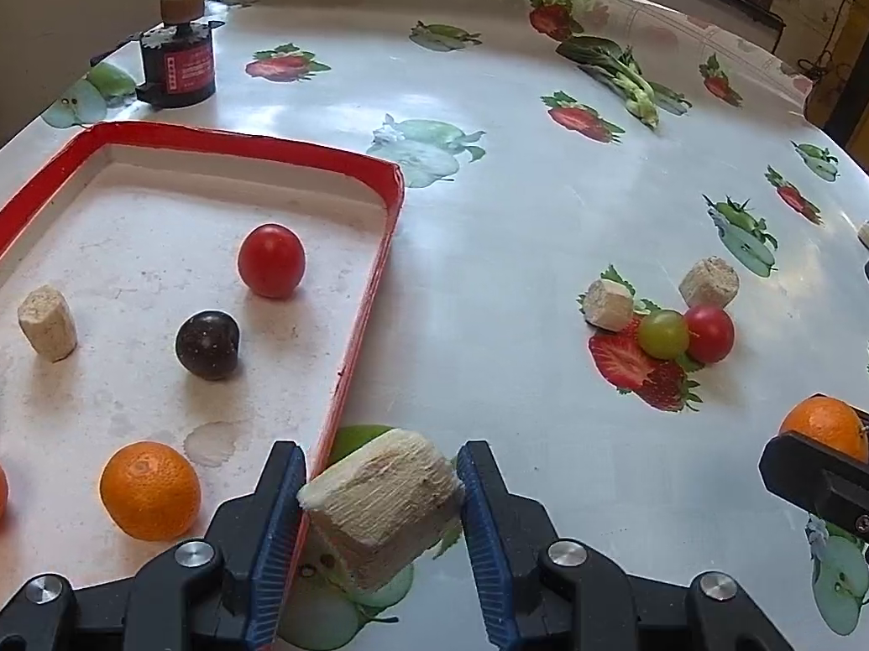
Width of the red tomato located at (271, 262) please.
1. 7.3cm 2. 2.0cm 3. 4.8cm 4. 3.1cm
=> 4
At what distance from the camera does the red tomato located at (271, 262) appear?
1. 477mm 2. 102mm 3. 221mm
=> 3
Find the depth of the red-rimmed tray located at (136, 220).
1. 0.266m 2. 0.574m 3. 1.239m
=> 1
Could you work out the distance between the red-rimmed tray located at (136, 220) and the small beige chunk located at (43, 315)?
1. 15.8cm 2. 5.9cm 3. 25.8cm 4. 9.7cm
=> 4
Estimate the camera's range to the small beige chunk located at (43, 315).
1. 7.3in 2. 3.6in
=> 1
